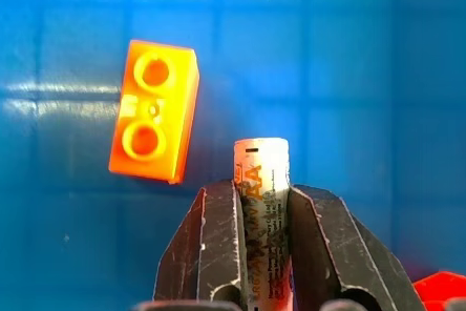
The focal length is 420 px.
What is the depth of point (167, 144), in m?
0.091
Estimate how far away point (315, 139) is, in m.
0.107
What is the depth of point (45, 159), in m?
0.107
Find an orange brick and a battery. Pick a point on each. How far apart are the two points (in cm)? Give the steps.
Orange brick: at (154, 121), depth ≈ 9.2 cm
Battery: at (261, 158), depth ≈ 10.2 cm
Difference in the image plane ≈ 2.6 cm
Depth difference = 10.2 − 9.2 = 1.0 cm
Distance = √(difference in the image plane² + depth difference²) = √(2.6² + 1.0²) = 2.8 cm
